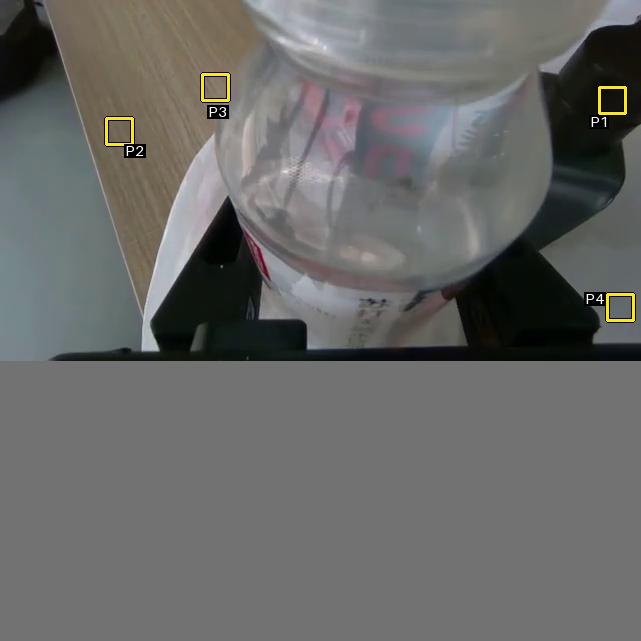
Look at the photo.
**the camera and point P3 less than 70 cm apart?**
yes

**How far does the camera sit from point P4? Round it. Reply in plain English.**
It's roughly 19 cm from the lens.

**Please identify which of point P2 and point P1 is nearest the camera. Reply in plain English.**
Point P1 is closer to the camera.

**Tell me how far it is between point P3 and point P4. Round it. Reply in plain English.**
Looks like 33 cm.

